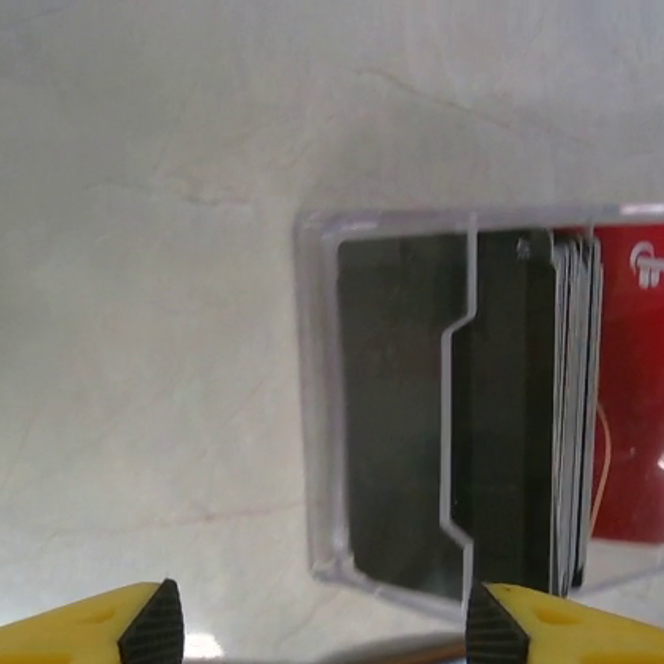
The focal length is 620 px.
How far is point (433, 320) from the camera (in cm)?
14.7
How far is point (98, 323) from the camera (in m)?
0.141
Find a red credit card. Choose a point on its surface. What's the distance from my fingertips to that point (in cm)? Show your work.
Where the fingertips would meet: pixel (325, 616), depth ≈ 9.3 cm
Red credit card: pixel (653, 261), depth ≈ 15.3 cm
Ahead = object depth - fingertip depth = 15.3 - 9.3 = 6.0 cm
Right of the fingertips ≈ 8.2 cm
Down from the fingertips ≈ -6.5 cm
Distance = √(ahead² + right² + down²) = √(6.0² + 8.2² + (-6.5)²) = 12.1 cm
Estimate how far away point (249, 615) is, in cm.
17.5
